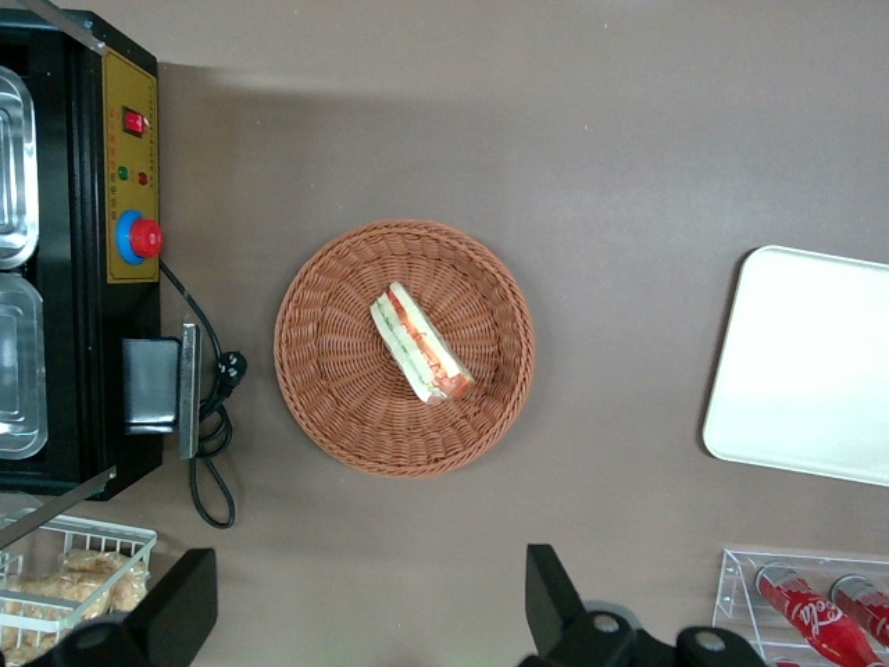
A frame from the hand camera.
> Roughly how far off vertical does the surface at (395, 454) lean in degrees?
41
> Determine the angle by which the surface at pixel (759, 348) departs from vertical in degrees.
90
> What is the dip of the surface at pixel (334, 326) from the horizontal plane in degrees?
3
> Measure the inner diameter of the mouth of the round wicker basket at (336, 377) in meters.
0.273
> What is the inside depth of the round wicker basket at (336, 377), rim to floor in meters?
0.042
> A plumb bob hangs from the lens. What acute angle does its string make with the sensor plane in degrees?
84
